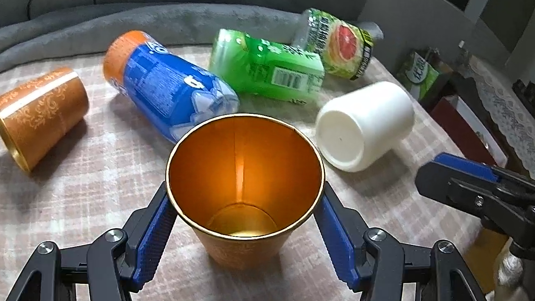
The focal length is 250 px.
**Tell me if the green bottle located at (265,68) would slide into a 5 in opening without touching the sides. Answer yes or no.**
Yes.

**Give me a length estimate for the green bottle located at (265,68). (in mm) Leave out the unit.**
117

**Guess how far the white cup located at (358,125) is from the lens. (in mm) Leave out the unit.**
191

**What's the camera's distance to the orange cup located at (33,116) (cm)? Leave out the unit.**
13.8

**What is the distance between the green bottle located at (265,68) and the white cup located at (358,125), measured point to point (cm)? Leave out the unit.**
10.5

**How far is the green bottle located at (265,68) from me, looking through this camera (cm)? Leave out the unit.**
24.4

